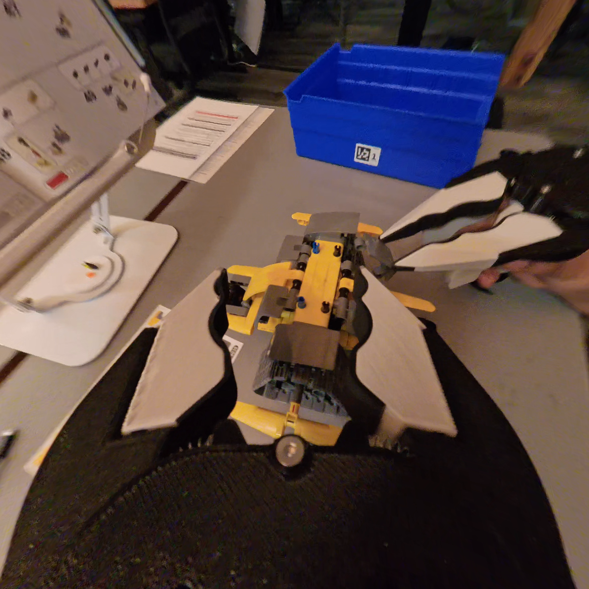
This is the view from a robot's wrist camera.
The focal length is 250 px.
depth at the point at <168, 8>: 1349 millimeters.
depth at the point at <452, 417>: 62 millimeters.
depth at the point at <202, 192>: 431 millimeters.
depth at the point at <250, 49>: 2637 millimeters.
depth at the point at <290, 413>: 160 millimeters.
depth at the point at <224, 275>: 123 millimeters.
